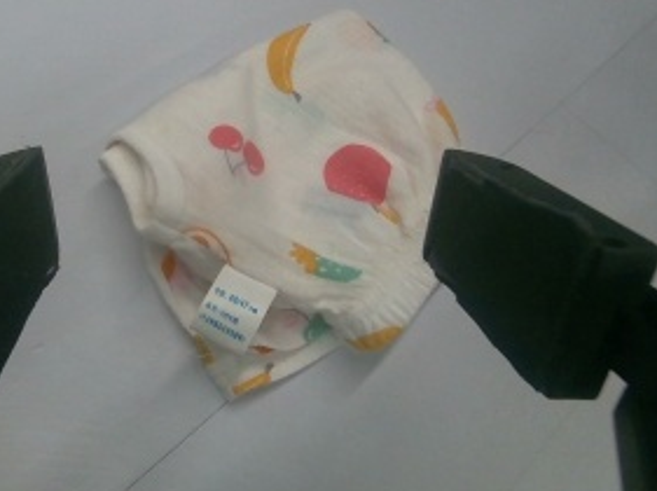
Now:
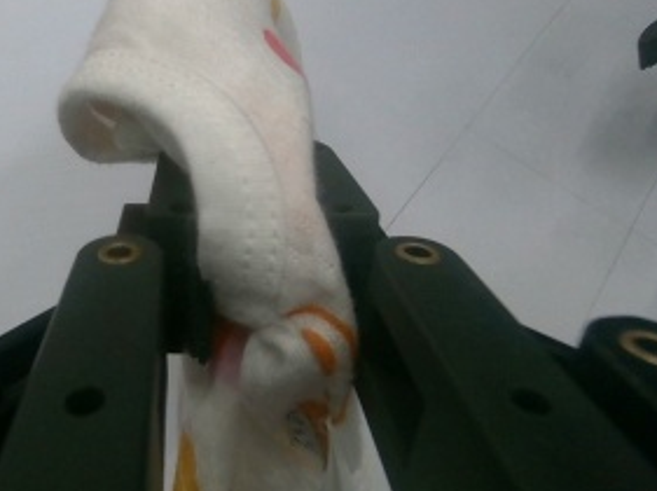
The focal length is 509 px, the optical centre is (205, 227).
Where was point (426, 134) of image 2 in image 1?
[517, 103]
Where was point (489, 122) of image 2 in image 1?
[585, 101]
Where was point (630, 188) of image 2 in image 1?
out of view
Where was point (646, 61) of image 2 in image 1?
out of view
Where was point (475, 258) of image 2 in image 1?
hidden
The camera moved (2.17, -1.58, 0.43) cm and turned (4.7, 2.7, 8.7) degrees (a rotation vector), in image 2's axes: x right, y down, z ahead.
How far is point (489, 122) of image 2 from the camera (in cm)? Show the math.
Same point in image 1: (585, 101)
Lens distortion: small
Without the rotation = (585, 101) rotated by (-4.7, -2.7, -8.7) degrees = (523, 97)
Shift in x = 523 - 489 = 34 px
Pixels from centre = 523 - 205 = 318 px
Depth = (focal length * move right - pixels from centre * move ahead) / shift = (509 * 2.17 - 318 * 0.43) / 34 = (1104.53 - 136.74) / 34 = 967.79 / 34 = 28.5 cm
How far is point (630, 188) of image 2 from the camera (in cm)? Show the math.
Same point in image 1: out of view, so can't triangulate
Depth by eye ≈ 26.2 cm
